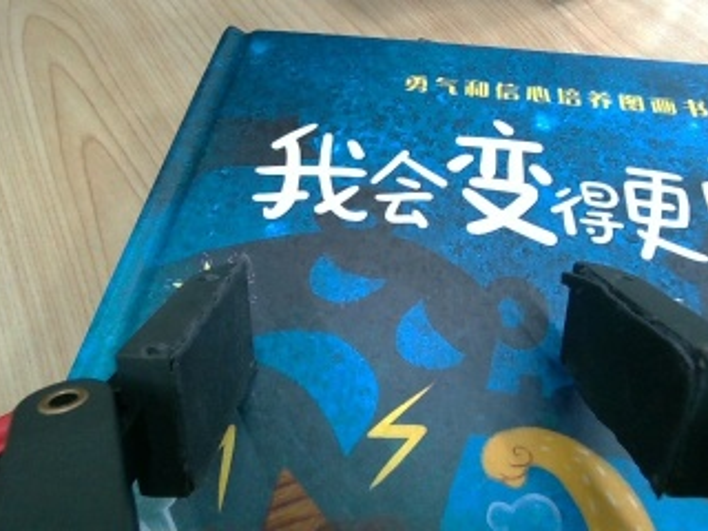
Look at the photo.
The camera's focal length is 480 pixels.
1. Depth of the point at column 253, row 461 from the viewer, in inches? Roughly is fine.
4 inches
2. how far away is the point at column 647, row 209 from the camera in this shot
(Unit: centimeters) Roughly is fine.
12 centimeters
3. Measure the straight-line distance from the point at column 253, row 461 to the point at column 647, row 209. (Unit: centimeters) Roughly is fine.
11 centimeters
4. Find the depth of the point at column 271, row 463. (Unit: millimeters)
94 millimeters
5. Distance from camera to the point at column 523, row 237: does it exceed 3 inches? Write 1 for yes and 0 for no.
1
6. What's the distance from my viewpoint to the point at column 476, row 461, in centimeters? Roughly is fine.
9 centimeters
